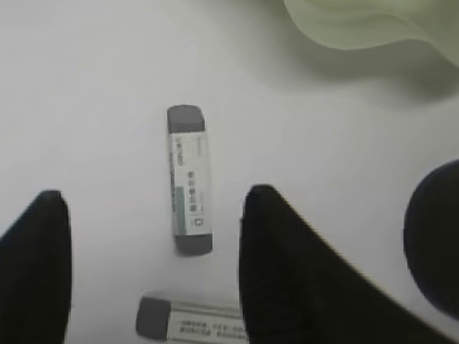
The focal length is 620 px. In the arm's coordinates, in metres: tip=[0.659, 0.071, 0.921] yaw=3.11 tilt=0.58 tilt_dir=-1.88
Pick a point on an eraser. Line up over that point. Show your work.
Eraser: at (191, 184)
Where the gripper would land: (94, 207)
Offset right in the picture ≈ 0.041 m
Offset up in the picture ≈ 0.010 m
Picture right, in the arm's axes = (cos(yaw), sin(yaw)) = (cos(3.11), sin(3.11)) = (-1.000, 0.032)
Picture up, in the arm's axes = (-sin(yaw), cos(yaw)) = (-0.032, -1.000)
Move = offset right × picture right + offset up × picture up = 0.041 × (-1.000, 0.032) + 0.010 × (-0.032, -1.000) = (-0.041, -0.009) m
New position = tip + move = (0.659, 0.071) + (-0.041, -0.009) = (0.618, 0.062) m
Length of the move = √((-0.041)² + (-0.009)²) = 0.042 m
Lined up to begin with (within 0.02 m)? 0.042 ≥ 0.02, so no
